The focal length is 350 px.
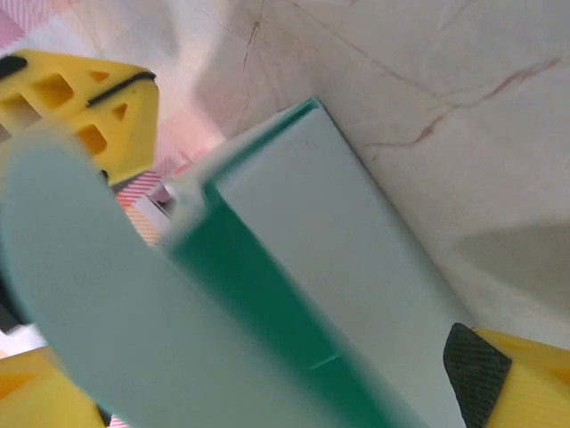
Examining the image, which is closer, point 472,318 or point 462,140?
point 462,140

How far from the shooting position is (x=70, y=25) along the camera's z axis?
0.273m

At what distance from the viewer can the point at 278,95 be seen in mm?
114

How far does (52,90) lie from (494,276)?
0.151 m

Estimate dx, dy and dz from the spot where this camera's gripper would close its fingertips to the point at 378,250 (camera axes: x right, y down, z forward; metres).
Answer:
(0.028, -0.024, 0.014)

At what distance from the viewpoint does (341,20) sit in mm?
72

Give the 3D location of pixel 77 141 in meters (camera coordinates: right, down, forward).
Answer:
(-0.070, -0.025, 0.119)

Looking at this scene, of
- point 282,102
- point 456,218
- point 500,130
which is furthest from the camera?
point 282,102

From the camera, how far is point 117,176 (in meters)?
0.122

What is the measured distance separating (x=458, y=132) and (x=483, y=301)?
6.7cm

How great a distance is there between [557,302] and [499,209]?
0.101 feet

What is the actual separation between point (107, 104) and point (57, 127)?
0.057 feet

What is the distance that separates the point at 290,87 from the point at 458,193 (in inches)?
2.19

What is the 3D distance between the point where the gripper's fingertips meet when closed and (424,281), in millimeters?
53

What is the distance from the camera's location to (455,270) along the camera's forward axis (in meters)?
0.110

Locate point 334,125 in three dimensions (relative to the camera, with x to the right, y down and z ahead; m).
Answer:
(0.015, -0.026, 0.101)

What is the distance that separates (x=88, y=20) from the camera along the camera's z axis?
0.221 metres

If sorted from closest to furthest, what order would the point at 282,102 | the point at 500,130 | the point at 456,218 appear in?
the point at 500,130 → the point at 456,218 → the point at 282,102

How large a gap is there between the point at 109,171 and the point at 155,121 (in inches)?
1.09

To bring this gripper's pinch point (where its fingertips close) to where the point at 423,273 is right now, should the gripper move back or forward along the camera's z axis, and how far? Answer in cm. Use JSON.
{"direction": "forward", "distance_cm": 2.3}

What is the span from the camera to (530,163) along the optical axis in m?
0.064

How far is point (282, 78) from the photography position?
10.5 cm

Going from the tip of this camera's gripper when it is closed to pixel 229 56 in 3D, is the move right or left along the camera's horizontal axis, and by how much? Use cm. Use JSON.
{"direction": "left", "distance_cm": 1.9}

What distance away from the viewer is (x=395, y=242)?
11.0cm

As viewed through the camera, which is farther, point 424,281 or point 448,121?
point 424,281

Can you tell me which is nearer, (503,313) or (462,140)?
(462,140)

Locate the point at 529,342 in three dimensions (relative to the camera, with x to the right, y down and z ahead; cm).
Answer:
(5.5, 2.8, 7.7)
